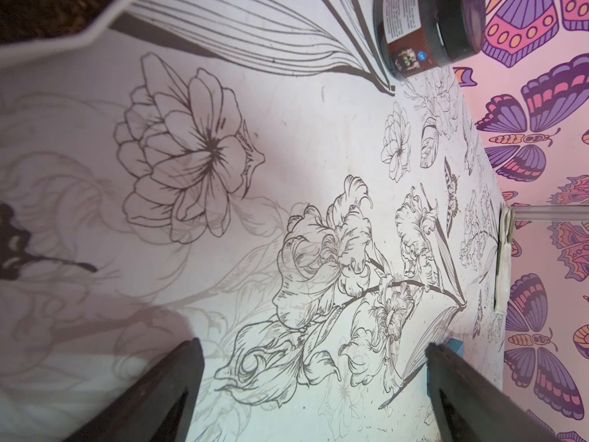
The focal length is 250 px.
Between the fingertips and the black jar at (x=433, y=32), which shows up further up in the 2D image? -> The black jar at (x=433, y=32)
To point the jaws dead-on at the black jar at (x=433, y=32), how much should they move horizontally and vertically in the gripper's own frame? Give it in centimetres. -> Right by 8 cm and up by 12 cm
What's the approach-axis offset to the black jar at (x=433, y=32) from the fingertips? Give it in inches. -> 5 in
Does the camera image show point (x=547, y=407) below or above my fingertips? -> Below
